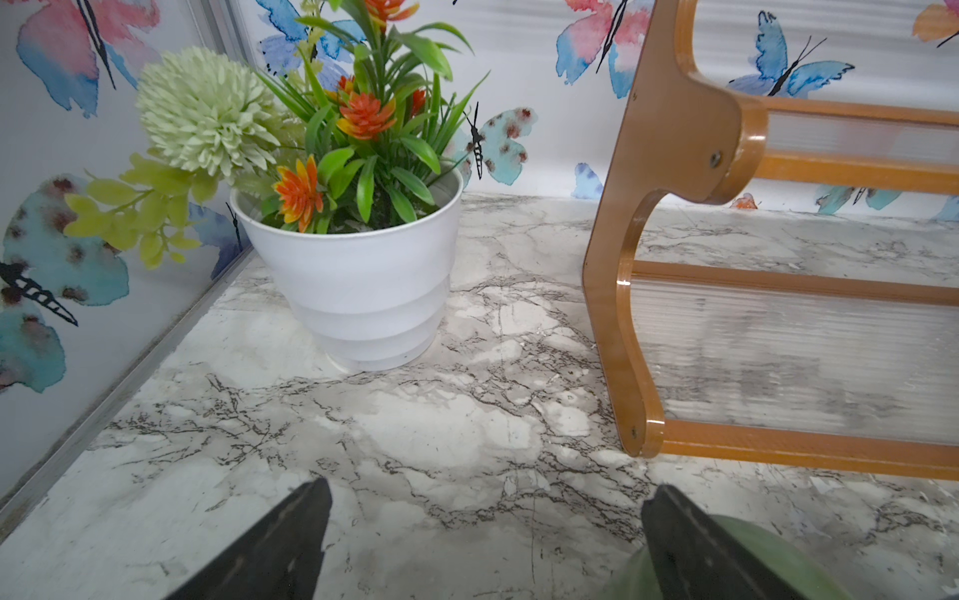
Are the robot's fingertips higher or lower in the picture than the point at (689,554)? higher
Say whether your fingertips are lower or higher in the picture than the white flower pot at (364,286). lower
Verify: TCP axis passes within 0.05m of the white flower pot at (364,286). no
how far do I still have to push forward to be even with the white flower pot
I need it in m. around 0.102m
